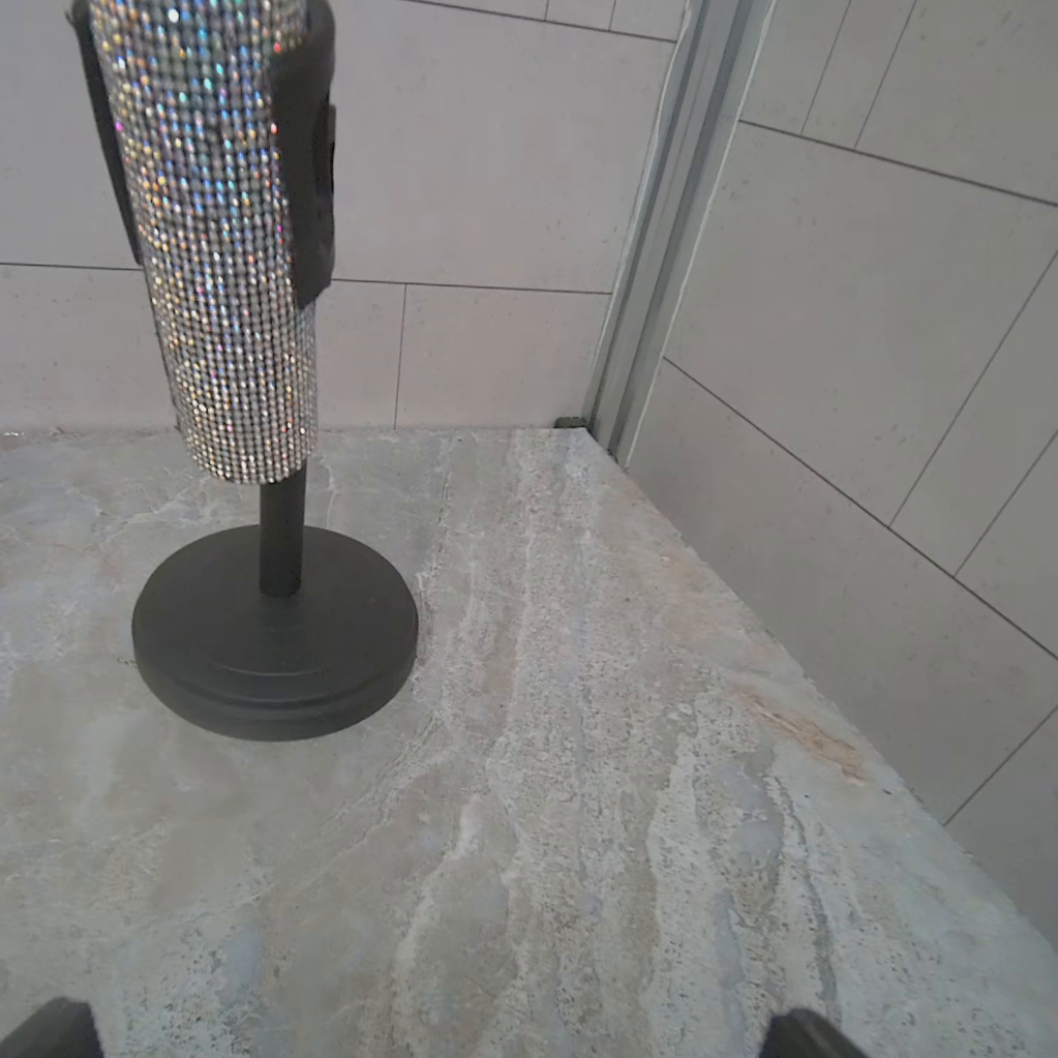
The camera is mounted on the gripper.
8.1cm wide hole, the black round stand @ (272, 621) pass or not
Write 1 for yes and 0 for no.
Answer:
0
